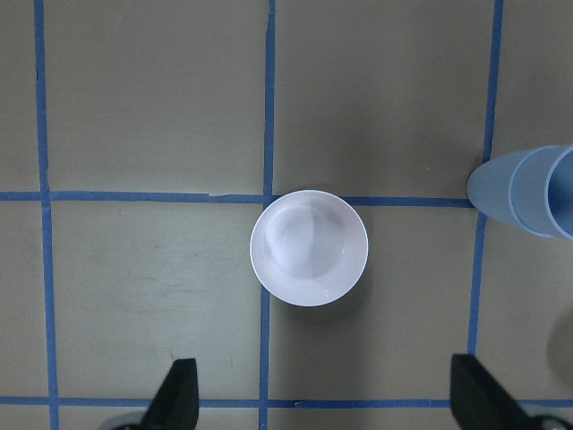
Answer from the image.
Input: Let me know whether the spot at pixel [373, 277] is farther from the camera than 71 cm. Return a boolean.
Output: false
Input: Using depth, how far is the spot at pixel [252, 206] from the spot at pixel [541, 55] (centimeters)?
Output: Around 35.3 cm, point to point.
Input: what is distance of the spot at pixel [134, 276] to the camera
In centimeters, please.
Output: I'd estimate 46.7 cm.
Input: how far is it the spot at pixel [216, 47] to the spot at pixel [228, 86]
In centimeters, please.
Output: approx 4.2 cm
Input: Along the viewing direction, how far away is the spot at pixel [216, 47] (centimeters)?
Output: Approximately 43.8 cm.
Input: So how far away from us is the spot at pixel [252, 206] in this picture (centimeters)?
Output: 46.1 cm from the camera.
